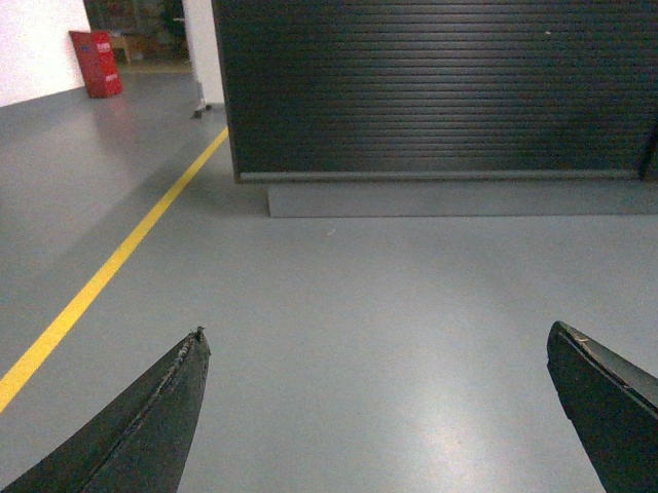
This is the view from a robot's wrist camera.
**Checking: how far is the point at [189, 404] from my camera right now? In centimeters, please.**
8.8 cm

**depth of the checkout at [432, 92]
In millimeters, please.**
1245 mm

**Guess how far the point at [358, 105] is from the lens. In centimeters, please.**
126.8 cm

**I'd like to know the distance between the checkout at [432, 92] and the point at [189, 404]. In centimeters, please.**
130.9 cm

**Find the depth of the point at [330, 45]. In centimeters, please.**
118.1 cm

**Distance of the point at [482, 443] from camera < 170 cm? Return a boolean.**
true

